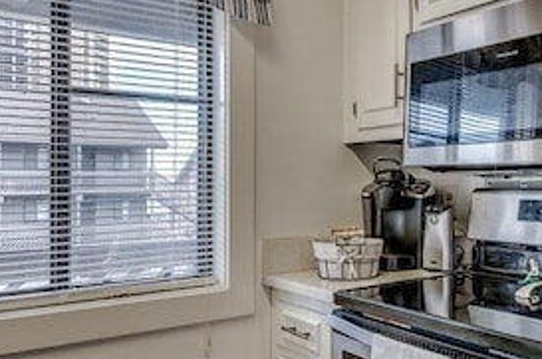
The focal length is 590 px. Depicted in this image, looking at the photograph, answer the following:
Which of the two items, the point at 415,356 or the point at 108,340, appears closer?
the point at 415,356

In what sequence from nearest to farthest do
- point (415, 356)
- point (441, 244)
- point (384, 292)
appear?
point (415, 356), point (384, 292), point (441, 244)

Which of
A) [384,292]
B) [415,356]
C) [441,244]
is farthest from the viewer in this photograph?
[441,244]

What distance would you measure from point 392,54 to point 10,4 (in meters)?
1.16

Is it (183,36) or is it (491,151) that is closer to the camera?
(491,151)

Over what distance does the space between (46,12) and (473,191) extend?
1461mm

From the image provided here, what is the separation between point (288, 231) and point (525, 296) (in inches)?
37.6

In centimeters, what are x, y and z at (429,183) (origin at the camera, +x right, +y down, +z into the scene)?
(60, 1, 214)

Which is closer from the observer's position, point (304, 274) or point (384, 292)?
point (384, 292)

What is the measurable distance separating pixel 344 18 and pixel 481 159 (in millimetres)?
942

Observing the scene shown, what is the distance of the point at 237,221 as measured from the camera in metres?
2.06

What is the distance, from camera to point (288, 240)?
2.16 m

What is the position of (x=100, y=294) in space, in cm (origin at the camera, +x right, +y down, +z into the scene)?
(-50, 35, 188)

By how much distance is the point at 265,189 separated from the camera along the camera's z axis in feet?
6.99

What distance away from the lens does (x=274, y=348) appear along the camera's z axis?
210cm

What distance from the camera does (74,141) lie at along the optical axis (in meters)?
1.85

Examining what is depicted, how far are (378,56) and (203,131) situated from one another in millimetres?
677

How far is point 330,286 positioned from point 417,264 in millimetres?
435

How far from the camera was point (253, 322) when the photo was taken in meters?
2.10

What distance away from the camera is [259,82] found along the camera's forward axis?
6.91 feet

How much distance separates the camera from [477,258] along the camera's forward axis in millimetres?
1954

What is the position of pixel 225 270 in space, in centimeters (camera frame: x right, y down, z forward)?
(-14, 31, 205)

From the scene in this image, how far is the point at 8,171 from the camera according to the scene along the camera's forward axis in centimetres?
176
